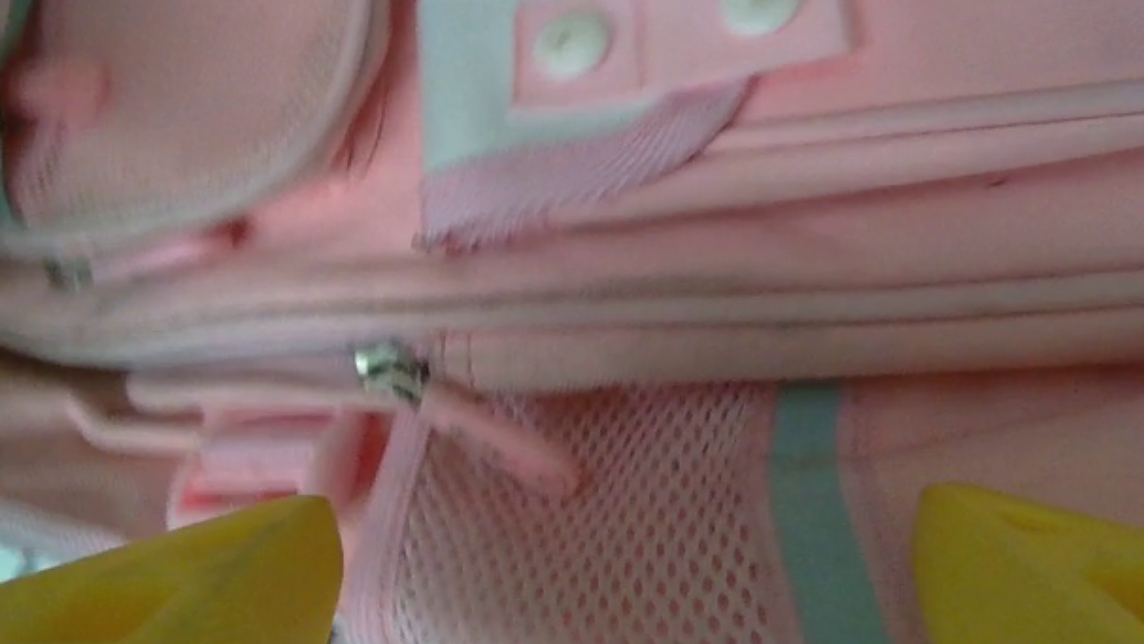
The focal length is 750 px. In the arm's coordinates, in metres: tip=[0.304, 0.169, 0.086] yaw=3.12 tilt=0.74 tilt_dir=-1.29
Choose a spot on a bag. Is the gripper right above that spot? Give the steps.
Bag: pixel (576, 303)
Going straight down, the gripper lands at: (652, 513)
Error right in the image ≈ -0.012 m
Error up in the image ≈ 0.033 m
Image right, in the arm's axes = (cos(yaw), sin(yaw)) = (cos(3.12), sin(3.12)) = (-1.000, 0.022)
Image up, in the arm's axes = (-sin(yaw), cos(yaw)) = (-0.022, -1.000)
Move = error right * image right + error up * image up = -0.012 * (-1.000, 0.022) + 0.033 * (-0.022, -1.000) = (0.011, -0.033) m
Target = tip + move = (0.304, 0.169) + (0.011, -0.033) = (0.315, 0.136) m
Distance to move = sqrt(0.011^2 + (-0.033)^2) = 0.035 m
Lined up (within 0.02 m)? 0.035 >= 0.02, so no
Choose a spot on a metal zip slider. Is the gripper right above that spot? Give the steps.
Metal zip slider: pixel (455, 410)
Going straight down, the gripper lands at: (652, 513)
Error right in the image ≈ -0.030 m
Error up in the image ≈ 0.015 m
Image right, in the arm's axes = (cos(yaw), sin(yaw)) = (cos(3.12), sin(3.12)) = (-1.000, 0.022)
Image up, in the arm's axes = (-sin(yaw), cos(yaw)) = (-0.022, -1.000)
Move = error right * image right + error up * image up = -0.030 * (-1.000, 0.022) + 0.015 * (-0.022, -1.000) = (0.030, -0.016) m
Target = tip + move = (0.304, 0.169) + (0.030, -0.016) = (0.334, 0.153) m
Distance to move = sqrt(0.030^2 + (-0.016)^2) = 0.034 m
Lined up (within 0.02 m)? 0.034 >= 0.02, so no
